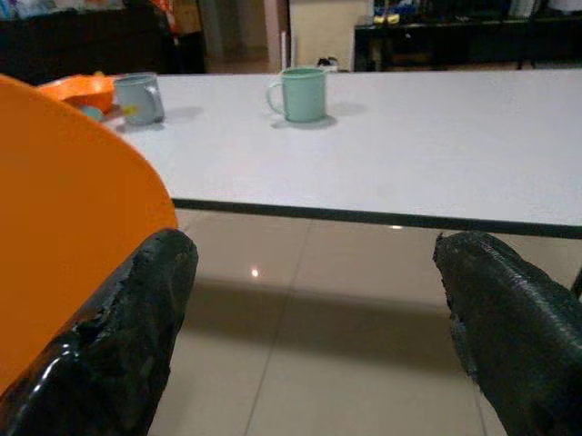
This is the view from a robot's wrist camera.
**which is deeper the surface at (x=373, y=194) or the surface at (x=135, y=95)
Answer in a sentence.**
The surface at (x=135, y=95) is further.

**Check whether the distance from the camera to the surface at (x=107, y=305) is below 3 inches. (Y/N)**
Y

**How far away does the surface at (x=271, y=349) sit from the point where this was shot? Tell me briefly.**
Looks like 39.4 inches.

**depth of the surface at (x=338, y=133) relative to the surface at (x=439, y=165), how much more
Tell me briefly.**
4.8 inches.

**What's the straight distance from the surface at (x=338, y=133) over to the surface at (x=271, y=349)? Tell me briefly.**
Just about 26.2 inches.

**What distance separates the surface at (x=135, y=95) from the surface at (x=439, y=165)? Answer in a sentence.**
It's about 19.9 inches.

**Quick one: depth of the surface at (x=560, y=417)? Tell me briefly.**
Maybe 2.5 inches.

